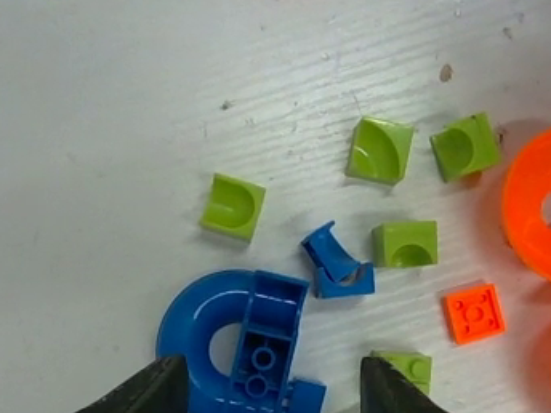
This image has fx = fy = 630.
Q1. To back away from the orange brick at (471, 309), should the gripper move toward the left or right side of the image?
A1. Left.

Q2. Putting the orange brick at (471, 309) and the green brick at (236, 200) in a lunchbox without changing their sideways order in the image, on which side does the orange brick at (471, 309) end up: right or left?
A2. Right.

